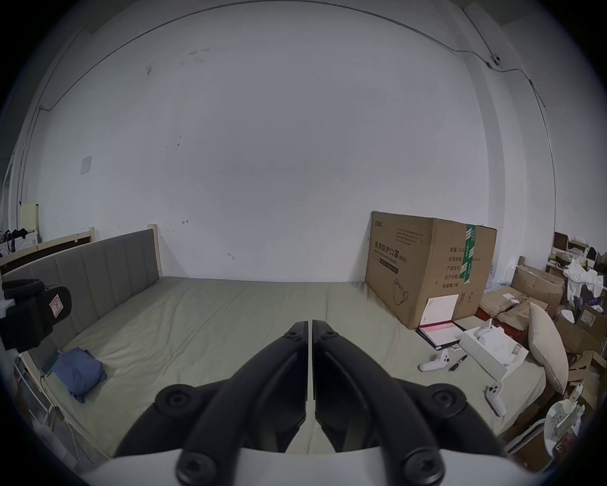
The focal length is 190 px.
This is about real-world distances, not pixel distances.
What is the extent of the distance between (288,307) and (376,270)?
1.933 ft

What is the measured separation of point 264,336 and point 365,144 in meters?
1.230

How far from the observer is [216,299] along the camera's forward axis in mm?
912

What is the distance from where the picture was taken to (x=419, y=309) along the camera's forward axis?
679mm

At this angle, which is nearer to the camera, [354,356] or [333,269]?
[354,356]

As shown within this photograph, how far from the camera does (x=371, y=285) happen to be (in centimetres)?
116.2

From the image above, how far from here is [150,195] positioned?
41.10 inches

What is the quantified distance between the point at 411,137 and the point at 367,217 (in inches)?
28.00

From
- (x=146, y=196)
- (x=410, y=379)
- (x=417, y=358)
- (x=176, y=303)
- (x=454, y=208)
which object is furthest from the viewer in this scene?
(x=454, y=208)

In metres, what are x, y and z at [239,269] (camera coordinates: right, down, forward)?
(-0.421, 0.177, 1.192)

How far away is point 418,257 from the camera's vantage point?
701 mm

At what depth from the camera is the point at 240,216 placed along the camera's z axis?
113.2 cm

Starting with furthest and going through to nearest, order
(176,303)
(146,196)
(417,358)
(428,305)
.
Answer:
1. (146,196)
2. (176,303)
3. (428,305)
4. (417,358)

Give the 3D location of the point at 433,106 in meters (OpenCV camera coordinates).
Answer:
(1.047, -1.115, 1.012)

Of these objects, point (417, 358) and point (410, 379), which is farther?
point (417, 358)

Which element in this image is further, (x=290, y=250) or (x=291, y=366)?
(x=290, y=250)

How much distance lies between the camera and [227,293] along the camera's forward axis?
0.988 m

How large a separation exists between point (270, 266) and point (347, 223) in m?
0.568

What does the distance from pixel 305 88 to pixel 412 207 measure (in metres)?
1.111

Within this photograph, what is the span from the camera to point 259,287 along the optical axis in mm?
1110

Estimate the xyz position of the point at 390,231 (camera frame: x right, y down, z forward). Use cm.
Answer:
(47.8, -6.6, 96.2)

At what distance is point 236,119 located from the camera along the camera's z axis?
1.008m

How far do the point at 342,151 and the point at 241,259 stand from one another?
948 mm
